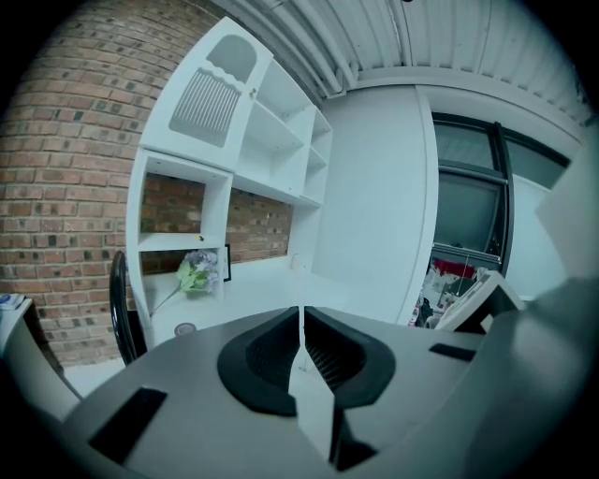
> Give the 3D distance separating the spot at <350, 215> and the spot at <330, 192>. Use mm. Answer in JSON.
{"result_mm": 285}
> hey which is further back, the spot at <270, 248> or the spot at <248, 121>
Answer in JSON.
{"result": "spot at <270, 248>"}
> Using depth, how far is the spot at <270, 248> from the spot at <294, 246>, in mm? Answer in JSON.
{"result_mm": 186}
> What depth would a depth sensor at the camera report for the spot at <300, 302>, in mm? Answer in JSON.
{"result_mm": 632}
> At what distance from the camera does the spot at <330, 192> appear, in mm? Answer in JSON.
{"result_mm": 1244}
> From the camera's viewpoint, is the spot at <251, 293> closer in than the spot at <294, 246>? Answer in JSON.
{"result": true}
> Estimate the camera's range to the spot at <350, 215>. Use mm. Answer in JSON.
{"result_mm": 1158}
